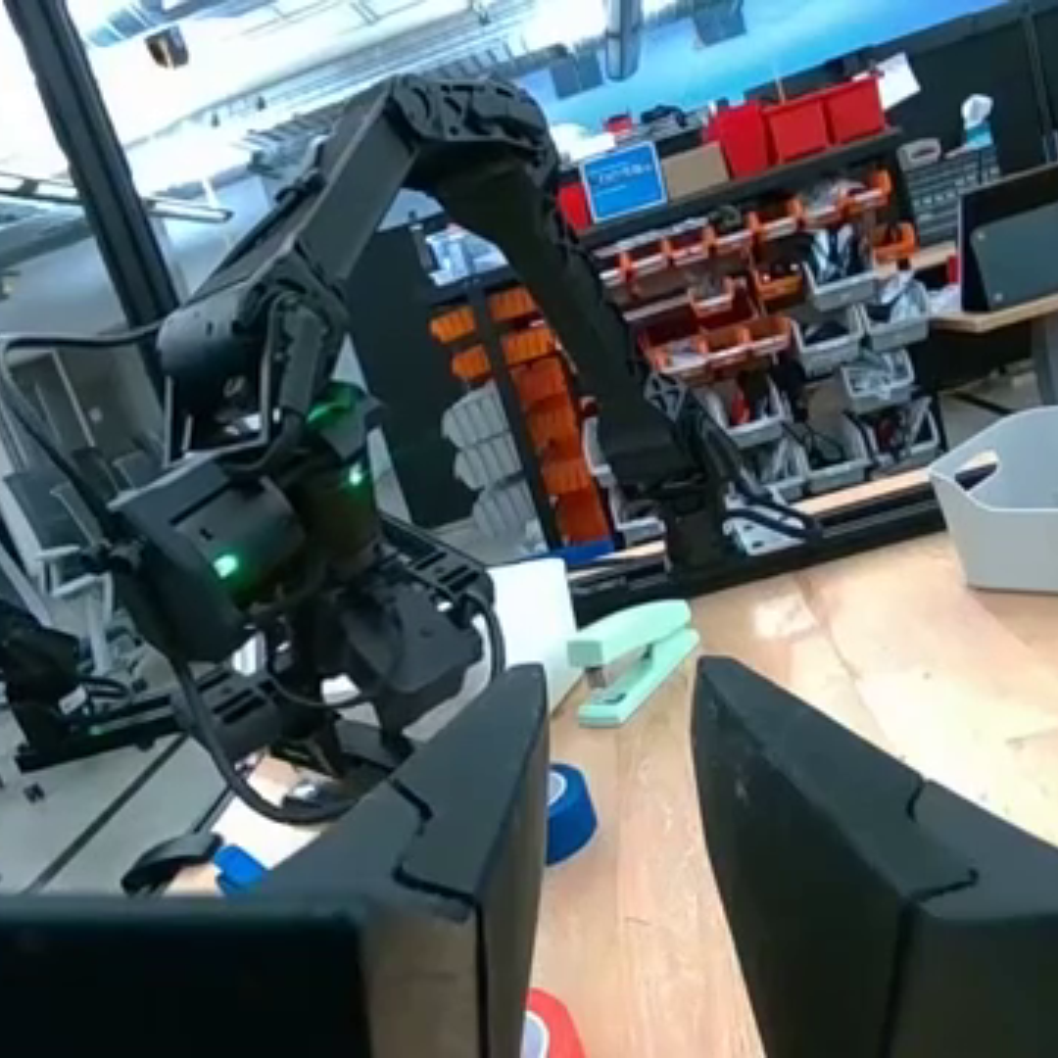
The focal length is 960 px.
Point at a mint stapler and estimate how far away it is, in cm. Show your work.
Pixel: (633, 648)
Edge pixels: (626, 608), (643, 700)
Size in pixels = sqrt((643 - 626)^2 + (700 - 608)^2) = 94 px
True size ≈ 6.1 cm
Depth = focal length * true size / size in pixels = 960 * 6.1 / 94 = 62.3 cm
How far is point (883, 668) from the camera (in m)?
0.55
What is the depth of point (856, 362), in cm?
224.7
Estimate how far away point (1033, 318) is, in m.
2.12
